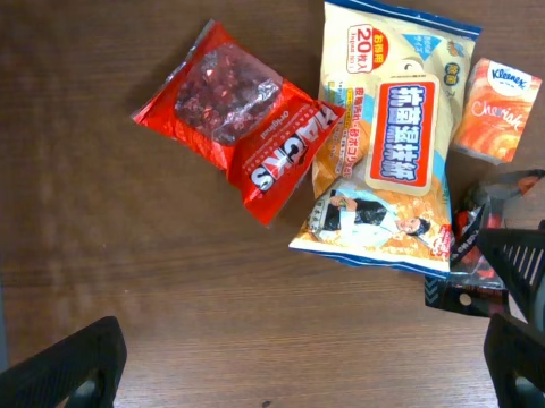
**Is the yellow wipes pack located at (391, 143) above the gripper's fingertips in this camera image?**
yes

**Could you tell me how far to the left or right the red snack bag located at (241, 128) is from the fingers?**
left: 5.4 centimeters

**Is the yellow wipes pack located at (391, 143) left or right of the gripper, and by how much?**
right: 6.7 centimeters

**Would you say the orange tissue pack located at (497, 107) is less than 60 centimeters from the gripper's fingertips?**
yes

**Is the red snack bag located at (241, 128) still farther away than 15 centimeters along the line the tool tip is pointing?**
yes

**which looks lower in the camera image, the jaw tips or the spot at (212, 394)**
the spot at (212, 394)

